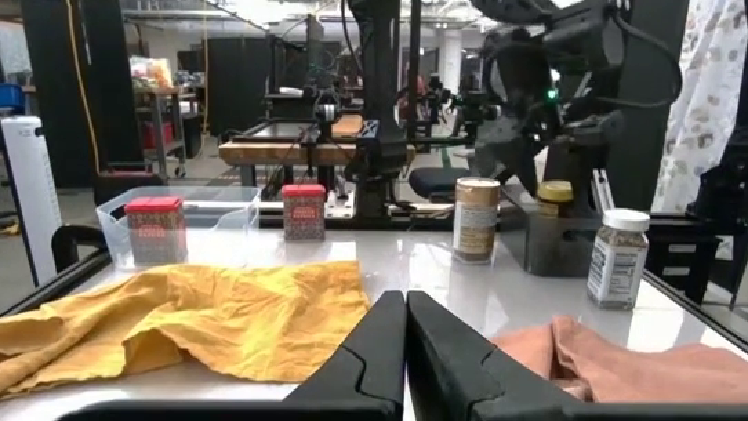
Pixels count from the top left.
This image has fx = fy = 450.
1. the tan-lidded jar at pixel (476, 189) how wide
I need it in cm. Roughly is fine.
6 centimeters.
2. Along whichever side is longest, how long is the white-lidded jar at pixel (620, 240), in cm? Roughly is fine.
11 centimeters.
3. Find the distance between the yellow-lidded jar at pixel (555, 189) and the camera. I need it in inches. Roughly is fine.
22 inches.
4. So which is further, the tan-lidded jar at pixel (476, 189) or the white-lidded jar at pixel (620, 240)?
The tan-lidded jar.
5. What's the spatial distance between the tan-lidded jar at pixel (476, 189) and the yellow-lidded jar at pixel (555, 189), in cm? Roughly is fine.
10 centimeters.
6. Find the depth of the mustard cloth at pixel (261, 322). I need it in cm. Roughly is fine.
45 centimeters.
